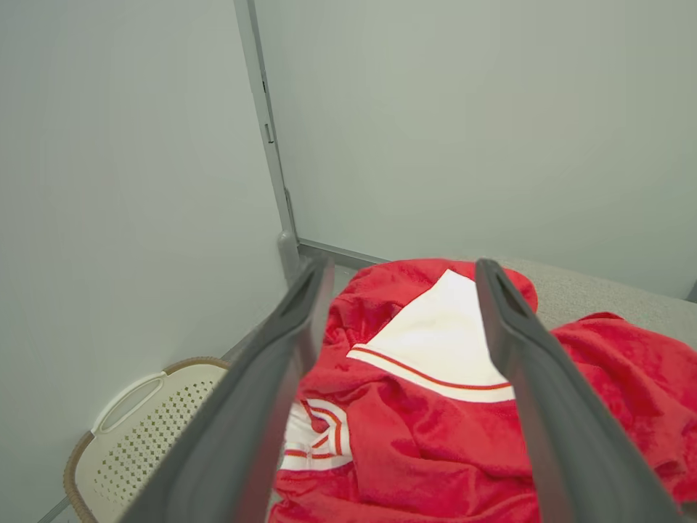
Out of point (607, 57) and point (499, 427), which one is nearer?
point (499, 427)

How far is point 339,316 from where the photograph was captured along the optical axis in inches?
13.85

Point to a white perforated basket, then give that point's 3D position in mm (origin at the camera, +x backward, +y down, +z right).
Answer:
(147,428), at (-590, 261, -312)

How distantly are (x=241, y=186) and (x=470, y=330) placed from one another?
1.622 feet

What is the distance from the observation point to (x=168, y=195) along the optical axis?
544 mm

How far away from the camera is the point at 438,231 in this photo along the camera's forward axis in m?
0.817

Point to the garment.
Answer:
(436, 428)

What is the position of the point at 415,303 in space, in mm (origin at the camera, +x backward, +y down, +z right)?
(-327, 39, 63)

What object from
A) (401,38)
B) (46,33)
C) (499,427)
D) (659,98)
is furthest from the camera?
(401,38)

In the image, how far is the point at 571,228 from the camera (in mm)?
656

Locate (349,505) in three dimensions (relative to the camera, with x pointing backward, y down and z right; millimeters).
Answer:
(-199, 135, 1)

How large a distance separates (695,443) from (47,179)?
0.628m

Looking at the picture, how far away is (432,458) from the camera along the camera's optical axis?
0.217 metres

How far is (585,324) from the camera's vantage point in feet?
0.852

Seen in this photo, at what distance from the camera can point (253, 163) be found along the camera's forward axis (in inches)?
25.74

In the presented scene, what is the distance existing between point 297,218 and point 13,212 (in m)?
0.665

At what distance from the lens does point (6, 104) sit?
37.2 centimetres

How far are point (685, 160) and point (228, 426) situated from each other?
0.746 metres
